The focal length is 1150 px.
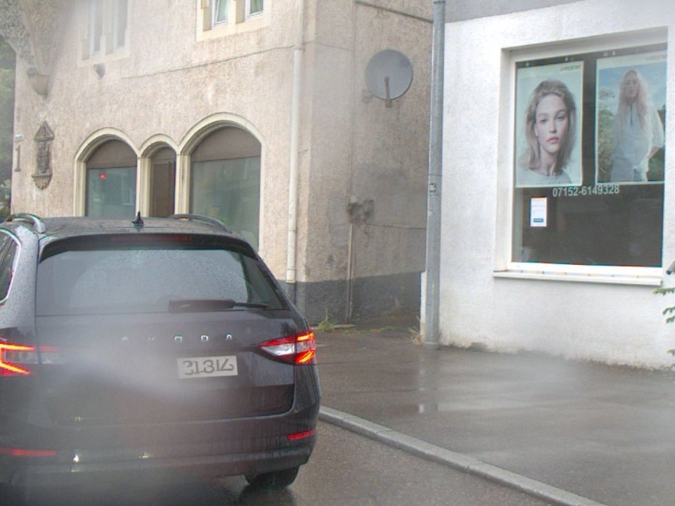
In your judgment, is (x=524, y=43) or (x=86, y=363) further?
(x=524, y=43)

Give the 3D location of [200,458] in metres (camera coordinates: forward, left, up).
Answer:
(5.15, 0.61, -0.87)

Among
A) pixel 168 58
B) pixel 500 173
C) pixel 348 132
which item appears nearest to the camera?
pixel 500 173

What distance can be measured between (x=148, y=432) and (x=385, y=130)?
11763mm

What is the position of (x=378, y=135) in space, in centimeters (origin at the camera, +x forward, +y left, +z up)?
(1642, -59, 161)

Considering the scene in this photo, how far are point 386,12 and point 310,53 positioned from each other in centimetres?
163

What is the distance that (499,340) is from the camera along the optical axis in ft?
42.0

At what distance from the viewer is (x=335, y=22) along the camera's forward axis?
15.7m

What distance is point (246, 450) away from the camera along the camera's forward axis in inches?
207

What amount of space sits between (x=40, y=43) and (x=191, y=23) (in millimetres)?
4776

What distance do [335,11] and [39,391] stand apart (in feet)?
37.2

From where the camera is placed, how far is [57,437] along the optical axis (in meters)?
5.01

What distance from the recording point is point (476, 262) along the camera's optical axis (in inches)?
513

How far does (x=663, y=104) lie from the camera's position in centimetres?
1155

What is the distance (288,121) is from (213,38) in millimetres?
2336

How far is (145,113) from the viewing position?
19.0m

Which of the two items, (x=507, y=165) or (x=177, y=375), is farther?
(x=507, y=165)

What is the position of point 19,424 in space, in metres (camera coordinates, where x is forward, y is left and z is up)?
(5.00, 1.38, -0.70)

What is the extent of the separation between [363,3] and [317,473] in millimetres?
11633

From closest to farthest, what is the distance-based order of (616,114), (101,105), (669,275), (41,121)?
(669,275), (616,114), (101,105), (41,121)

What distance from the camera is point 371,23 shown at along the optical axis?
1627 centimetres

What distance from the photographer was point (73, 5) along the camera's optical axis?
21.2 meters

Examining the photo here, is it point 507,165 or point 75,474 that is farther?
point 507,165
